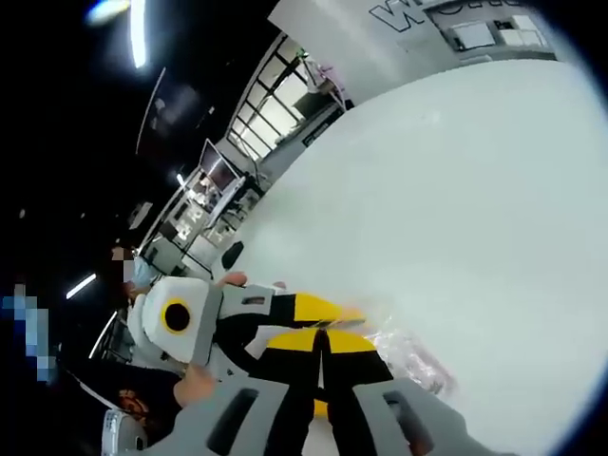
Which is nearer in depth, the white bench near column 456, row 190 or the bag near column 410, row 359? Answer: The bag.
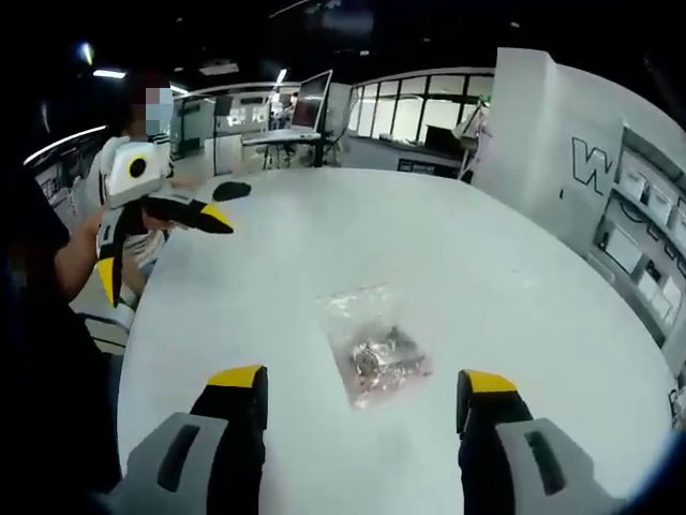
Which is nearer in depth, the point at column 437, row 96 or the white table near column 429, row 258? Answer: The white table near column 429, row 258.
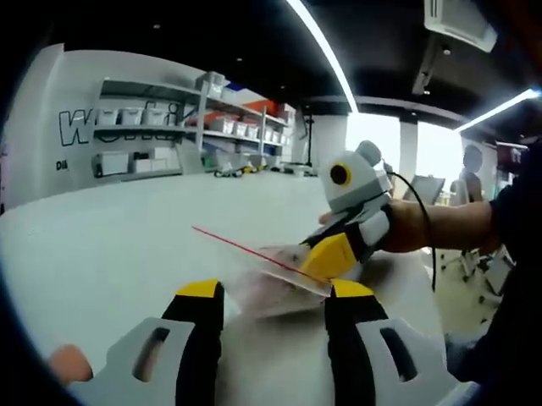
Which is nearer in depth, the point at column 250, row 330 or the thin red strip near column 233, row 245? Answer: The point at column 250, row 330.
